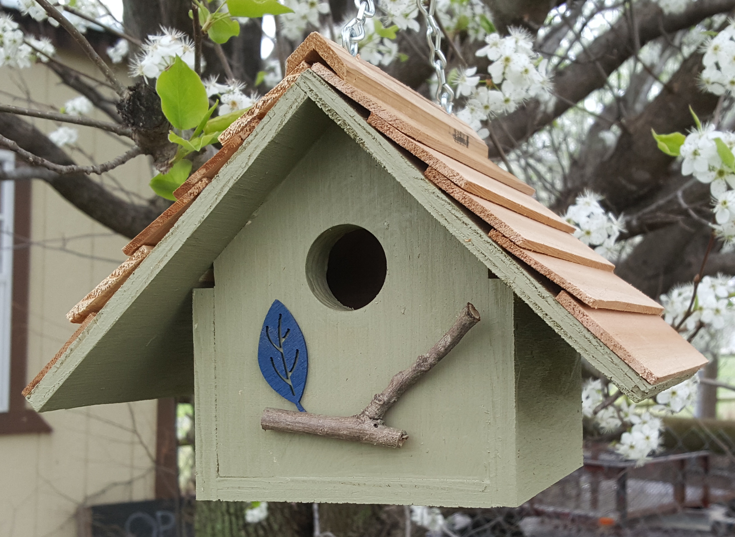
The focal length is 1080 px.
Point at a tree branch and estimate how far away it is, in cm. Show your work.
Position in the image: (379, 403)
Opposite edges: (266, 430), (479, 319)
Apparent span = sqrt((479 - 266)**2 + (430 - 319)**2) = 240 px
Real span ~ 10.3 cm
Depth = focal length * real span / apparent span = 1080 * 10.3 / 240 = 46.4 cm
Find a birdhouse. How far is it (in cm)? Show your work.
Position in the image: (364, 306)
Opposite edges: (87, 296), (704, 363)
Apparent span = sqrt((704 - 87)**2 + (363 - 296)**2) = 621 px
Real span ~ 27.3 cm
Depth = focal length * real span / apparent span = 1080 * 27.3 / 621 = 47.5 cm
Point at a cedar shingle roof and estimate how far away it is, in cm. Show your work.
Position in the image: (466, 187)
Opposite edges: (224, 136), (703, 357)
Apparent span = sqrt((703 - 224)**2 + (357 - 136)**2) = 528 px
Real span ~ 22.2 cm
Depth = focal length * real span / apparent span = 1080 * 22.2 / 528 = 45.4 cm
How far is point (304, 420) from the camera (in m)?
0.475
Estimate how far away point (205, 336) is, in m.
0.503
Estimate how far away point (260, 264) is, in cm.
49.6
